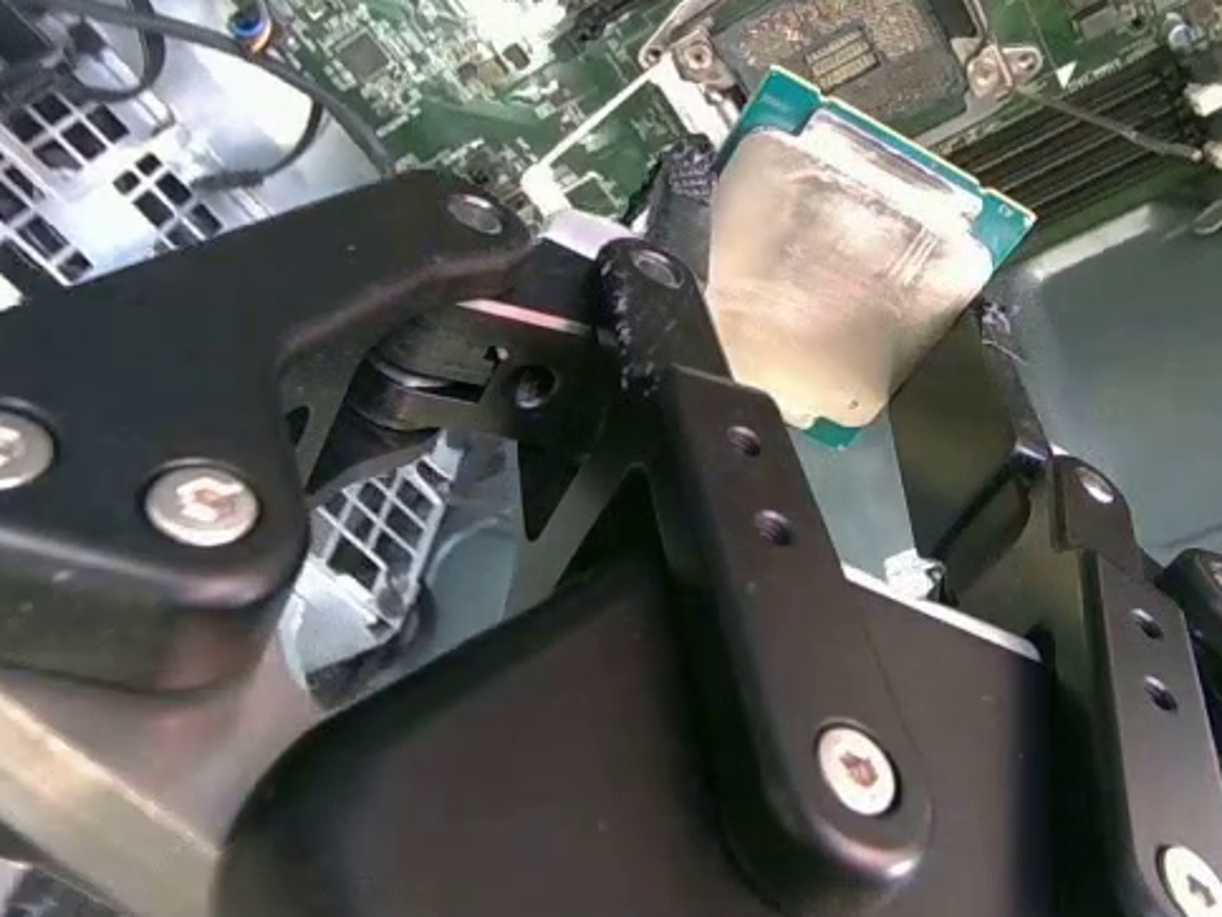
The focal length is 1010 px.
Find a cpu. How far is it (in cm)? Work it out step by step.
Location: (872, 208)
Edges: (711, 199), (938, 332)
Size in pixels = sqrt((938 - 711)^2 + (332 - 199)^2) = 263 px
True size ≈ 4.0 cm
Depth = focal length * true size / size in pixels = 1010 * 4.0 / 263 = 15.4 cm
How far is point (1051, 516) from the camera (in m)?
0.112
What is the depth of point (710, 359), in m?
0.101
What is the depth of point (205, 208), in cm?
32.9
